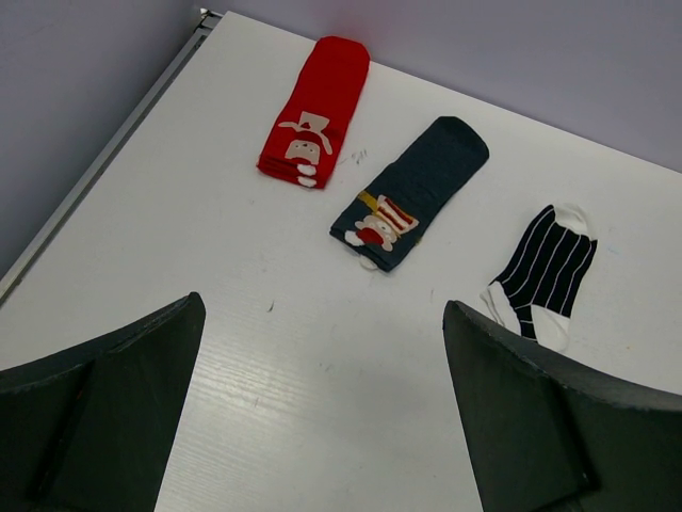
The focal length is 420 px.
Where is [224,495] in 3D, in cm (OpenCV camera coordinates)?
(-9.2, 18.8, 32.9)

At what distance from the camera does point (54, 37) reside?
37.9 centimetres

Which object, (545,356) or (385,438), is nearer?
(545,356)

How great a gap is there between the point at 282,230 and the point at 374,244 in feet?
0.320

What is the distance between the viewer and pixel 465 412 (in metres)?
0.125

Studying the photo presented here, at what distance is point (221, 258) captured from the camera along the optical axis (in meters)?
0.418

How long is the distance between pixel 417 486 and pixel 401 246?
22.6 centimetres

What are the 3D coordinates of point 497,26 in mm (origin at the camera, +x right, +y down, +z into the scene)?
(188, -277, 493)

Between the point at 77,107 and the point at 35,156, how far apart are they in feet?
0.230

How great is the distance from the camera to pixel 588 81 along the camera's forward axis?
0.513 m

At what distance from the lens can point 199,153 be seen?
0.470 meters

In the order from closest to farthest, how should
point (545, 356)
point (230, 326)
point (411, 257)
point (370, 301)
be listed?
point (545, 356), point (230, 326), point (370, 301), point (411, 257)

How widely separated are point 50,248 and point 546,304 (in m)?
0.503

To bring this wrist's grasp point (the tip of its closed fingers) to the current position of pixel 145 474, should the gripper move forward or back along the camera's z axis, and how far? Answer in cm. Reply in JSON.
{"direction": "back", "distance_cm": 4.3}

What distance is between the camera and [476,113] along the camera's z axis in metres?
0.566

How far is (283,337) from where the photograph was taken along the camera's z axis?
0.393 meters

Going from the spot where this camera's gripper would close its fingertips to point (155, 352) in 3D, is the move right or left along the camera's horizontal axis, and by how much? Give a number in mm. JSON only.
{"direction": "left", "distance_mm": 43}

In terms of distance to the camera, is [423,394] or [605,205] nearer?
[423,394]

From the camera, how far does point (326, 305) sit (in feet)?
1.355

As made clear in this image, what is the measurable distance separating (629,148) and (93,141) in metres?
0.692

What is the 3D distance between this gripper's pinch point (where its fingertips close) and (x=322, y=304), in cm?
26.5

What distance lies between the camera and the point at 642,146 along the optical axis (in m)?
0.564

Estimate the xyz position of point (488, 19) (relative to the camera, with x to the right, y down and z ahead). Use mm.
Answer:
(177, -283, 489)

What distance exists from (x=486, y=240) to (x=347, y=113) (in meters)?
0.228

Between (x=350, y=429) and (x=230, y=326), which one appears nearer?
(x=350, y=429)

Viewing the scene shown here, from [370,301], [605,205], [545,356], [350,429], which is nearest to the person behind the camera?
[545,356]

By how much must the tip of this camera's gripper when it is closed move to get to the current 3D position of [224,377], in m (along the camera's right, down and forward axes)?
(-0.096, 0.087, 0.220)
